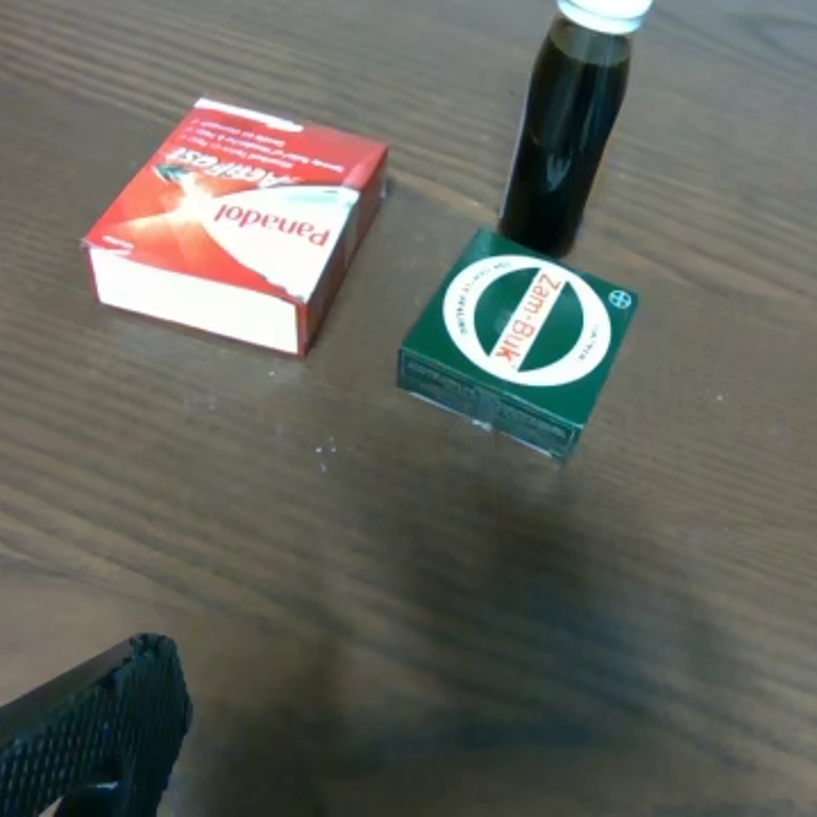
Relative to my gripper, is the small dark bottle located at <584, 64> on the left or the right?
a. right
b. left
a
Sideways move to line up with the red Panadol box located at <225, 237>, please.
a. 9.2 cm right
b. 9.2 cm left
b
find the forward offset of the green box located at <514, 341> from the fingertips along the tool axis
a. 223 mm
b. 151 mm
b
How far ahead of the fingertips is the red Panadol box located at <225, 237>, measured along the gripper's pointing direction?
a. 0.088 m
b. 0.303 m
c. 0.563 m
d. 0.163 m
d
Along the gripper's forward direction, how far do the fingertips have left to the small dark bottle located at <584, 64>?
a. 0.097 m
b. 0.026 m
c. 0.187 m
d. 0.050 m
c
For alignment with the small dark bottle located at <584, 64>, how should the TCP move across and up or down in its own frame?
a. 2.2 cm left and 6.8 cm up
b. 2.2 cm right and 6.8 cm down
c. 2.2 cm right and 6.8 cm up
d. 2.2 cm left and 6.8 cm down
c
